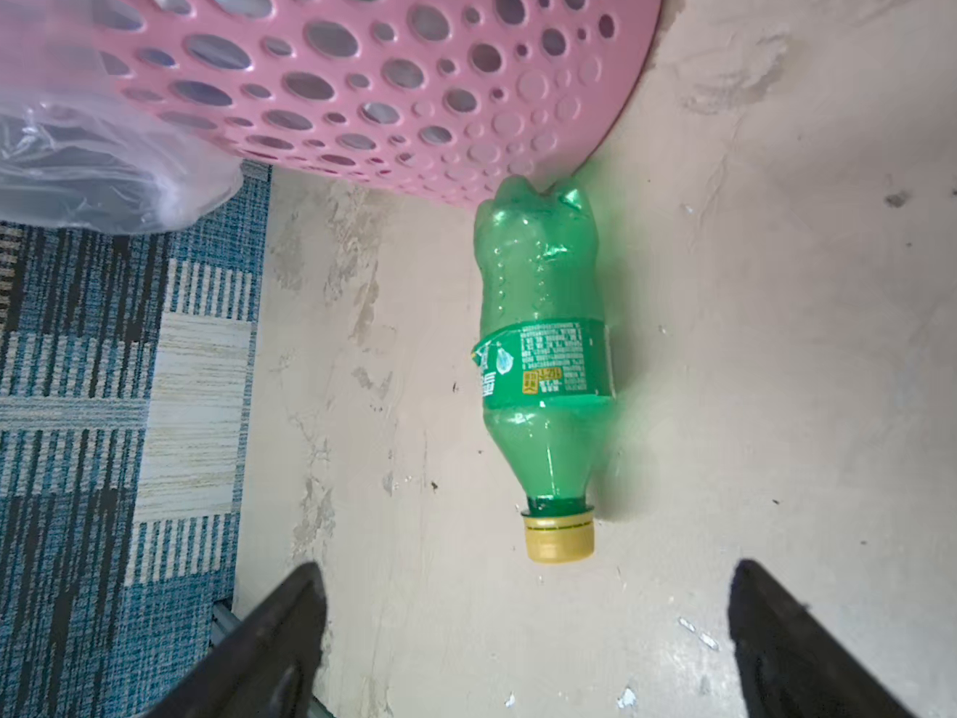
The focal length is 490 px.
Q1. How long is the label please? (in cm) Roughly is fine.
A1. 6 cm

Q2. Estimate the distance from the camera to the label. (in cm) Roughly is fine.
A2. 20 cm

